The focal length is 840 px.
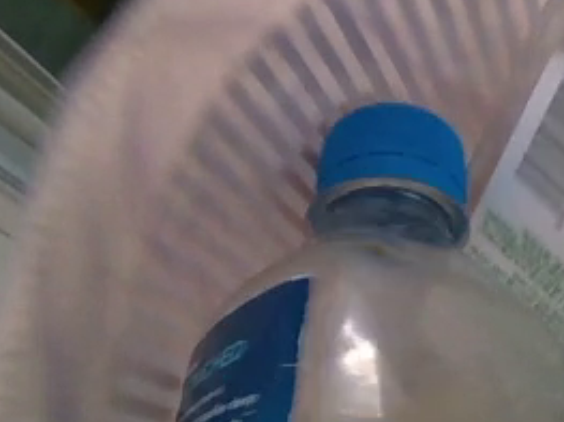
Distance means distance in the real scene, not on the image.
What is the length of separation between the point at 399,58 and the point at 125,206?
6.1 centimetres

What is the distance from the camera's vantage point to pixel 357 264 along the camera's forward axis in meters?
0.126

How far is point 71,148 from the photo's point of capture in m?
0.127

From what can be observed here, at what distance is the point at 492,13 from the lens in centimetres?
15.9

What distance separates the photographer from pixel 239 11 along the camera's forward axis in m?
0.138

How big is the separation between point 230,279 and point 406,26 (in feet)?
0.186

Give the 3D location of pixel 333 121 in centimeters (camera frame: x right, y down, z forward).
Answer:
(1.0, -1.7, 16.0)

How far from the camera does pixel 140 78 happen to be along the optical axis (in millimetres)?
133

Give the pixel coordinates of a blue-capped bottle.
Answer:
(367, 341)

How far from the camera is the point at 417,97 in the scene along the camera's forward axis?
0.169 metres

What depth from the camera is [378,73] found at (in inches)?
6.30

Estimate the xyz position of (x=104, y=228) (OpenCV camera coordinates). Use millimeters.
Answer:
(-26, 2, 130)

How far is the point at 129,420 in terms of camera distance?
0.434ft

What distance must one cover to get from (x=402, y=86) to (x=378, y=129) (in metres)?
0.022
